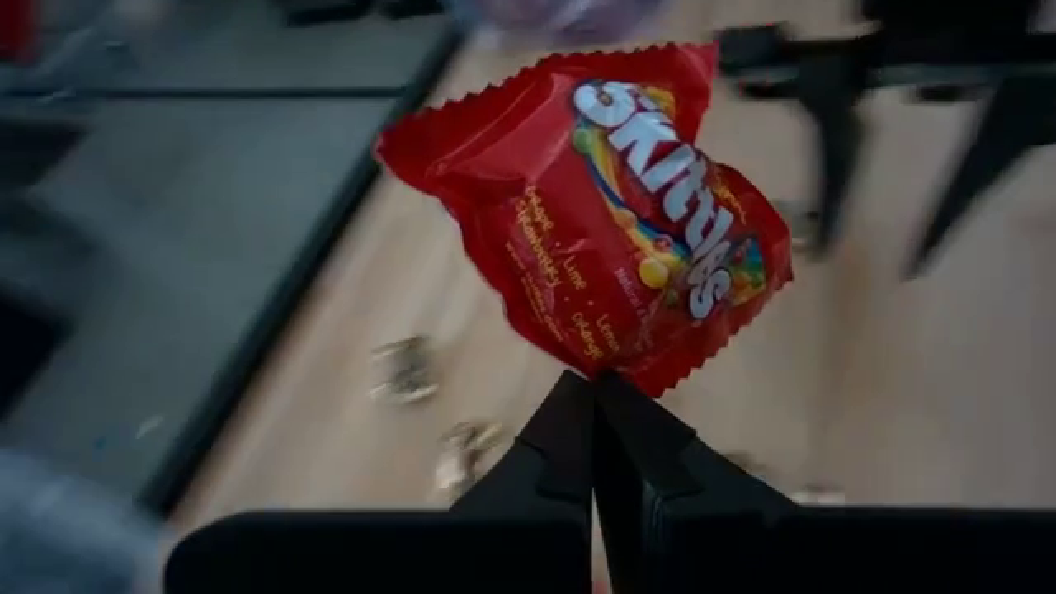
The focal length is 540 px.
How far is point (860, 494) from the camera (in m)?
0.260
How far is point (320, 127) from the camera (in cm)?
226.2
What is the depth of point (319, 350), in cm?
41.7
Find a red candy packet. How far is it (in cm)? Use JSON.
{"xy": [624, 238], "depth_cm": 9.6}
